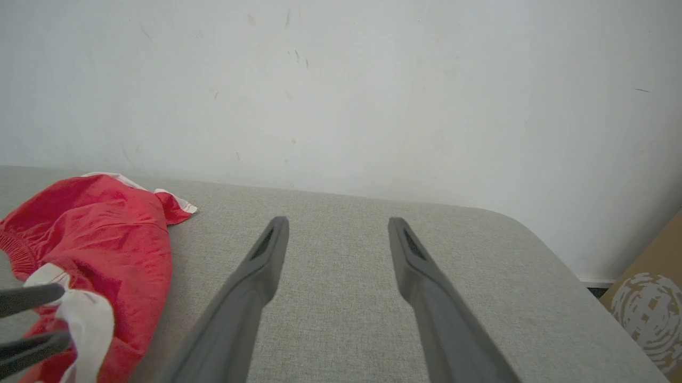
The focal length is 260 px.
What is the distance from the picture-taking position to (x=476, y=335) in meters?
0.062

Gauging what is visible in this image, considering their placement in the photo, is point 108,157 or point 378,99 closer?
point 378,99

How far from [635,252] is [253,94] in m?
0.988

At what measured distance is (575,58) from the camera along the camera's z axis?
0.434m

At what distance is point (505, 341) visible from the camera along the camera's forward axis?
9.24 inches

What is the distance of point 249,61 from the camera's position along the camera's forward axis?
1.555ft

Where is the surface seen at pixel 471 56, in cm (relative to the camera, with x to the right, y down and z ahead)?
(22.3, -26.9, 44.6)

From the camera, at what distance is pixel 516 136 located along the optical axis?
0.512m

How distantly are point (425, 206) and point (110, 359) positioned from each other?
0.431 m

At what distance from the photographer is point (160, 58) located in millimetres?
479

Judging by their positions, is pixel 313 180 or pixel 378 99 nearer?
pixel 378 99

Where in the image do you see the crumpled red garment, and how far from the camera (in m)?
(107, 240), 0.231 m

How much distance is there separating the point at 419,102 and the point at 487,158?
18.9cm

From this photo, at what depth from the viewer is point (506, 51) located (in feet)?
1.435

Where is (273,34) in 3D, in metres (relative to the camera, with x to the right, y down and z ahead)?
(-0.120, -0.307, 0.449)

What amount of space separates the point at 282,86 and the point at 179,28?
20.1 cm

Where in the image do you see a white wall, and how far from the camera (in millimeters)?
[373, 80], 477 millimeters

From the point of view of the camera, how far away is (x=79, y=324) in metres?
0.151

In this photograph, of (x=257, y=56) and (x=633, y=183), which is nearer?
(x=257, y=56)
